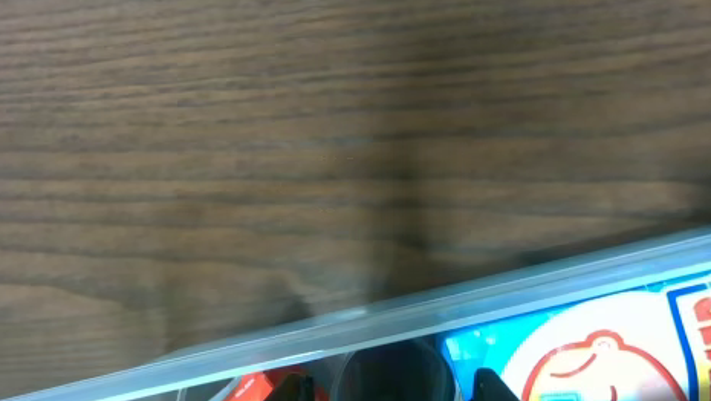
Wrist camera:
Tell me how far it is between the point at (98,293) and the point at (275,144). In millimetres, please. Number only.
104
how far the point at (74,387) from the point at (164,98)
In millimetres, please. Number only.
133
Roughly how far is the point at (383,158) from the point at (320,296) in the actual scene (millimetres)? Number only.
64
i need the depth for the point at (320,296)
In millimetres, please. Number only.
209
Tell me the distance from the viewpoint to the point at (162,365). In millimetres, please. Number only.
216
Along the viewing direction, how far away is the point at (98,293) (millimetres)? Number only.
224
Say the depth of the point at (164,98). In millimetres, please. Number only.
224
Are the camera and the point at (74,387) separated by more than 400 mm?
No.
